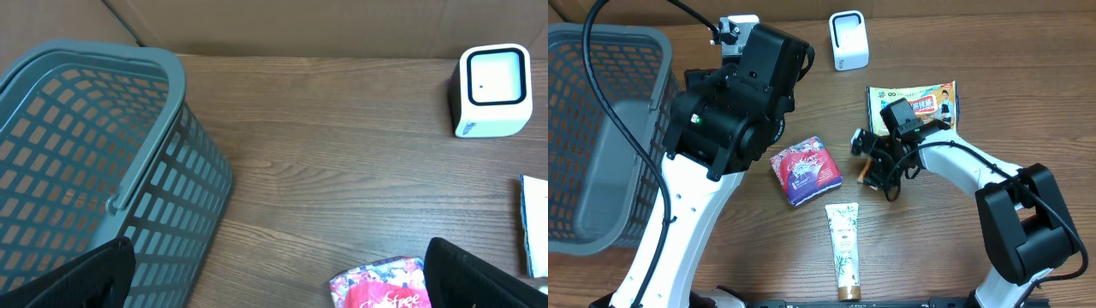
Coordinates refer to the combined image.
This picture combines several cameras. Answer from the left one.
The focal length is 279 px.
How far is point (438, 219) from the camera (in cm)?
42.4
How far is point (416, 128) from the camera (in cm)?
48.9
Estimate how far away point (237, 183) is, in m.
0.536
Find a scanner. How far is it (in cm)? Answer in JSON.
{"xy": [492, 90], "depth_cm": 41.0}
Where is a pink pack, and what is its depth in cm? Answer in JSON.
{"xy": [386, 286], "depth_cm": 35.7}
